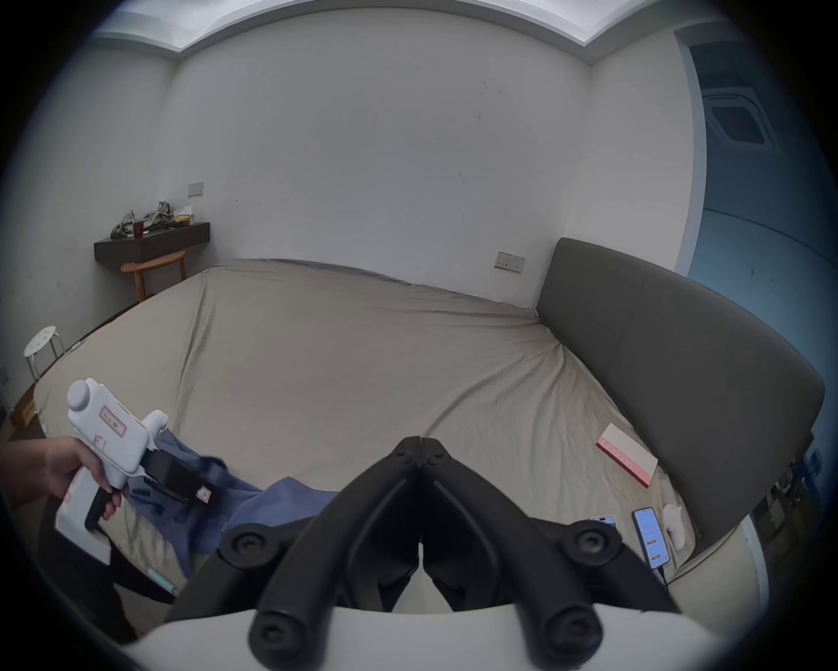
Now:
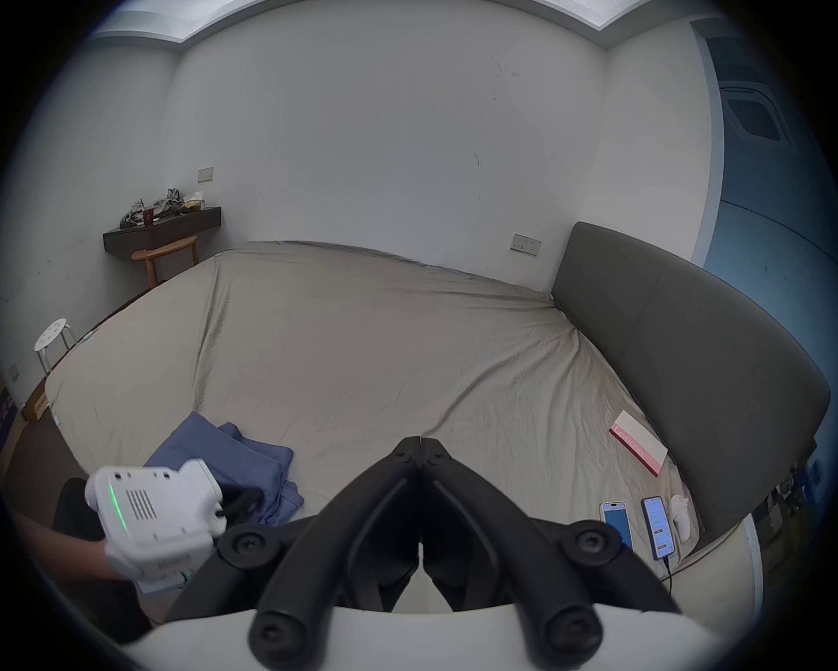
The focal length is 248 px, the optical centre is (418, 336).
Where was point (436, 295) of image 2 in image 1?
[420, 313]
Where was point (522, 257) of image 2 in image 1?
[506, 274]
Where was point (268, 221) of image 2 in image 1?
[255, 238]
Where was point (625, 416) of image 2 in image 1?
[612, 429]
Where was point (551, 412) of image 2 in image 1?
[535, 428]
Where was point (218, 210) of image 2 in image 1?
[206, 225]
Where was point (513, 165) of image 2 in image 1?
[497, 183]
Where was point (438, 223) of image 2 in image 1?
[423, 242]
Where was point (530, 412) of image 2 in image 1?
[514, 429]
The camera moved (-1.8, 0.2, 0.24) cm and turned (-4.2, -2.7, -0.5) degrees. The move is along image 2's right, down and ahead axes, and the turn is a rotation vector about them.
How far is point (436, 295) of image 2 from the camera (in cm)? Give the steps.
Match in image 1: (420, 313)
Lens distortion: small
Corrected for the turn = (420, 313) rotated by (4.2, 2.7, 0.5) degrees = (432, 295)
Shift in x = 432 - 436 = -4 px, too small to triangulate
Depth by eye: about 102.7 cm
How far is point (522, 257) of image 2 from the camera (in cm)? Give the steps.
Match in image 1: (506, 274)
Lens distortion: too large to triangulate
Depth by eye: about 135.2 cm
